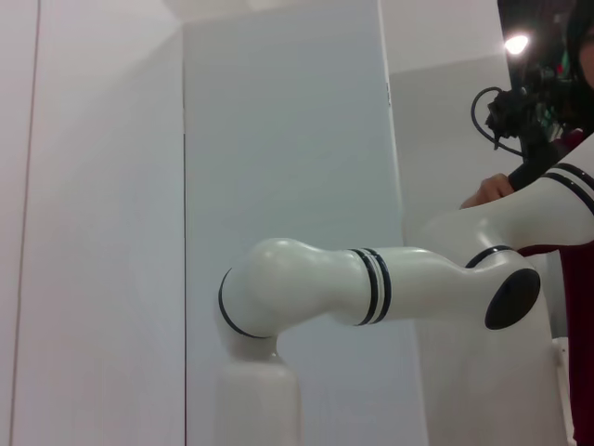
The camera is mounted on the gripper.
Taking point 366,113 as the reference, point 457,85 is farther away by 1.105 m.
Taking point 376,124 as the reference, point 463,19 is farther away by 1.172 m.
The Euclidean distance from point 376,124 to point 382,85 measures 0.078 m.
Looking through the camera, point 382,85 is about 1.043 m away.
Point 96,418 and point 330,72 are 0.712 m apart.
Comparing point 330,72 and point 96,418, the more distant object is point 330,72.
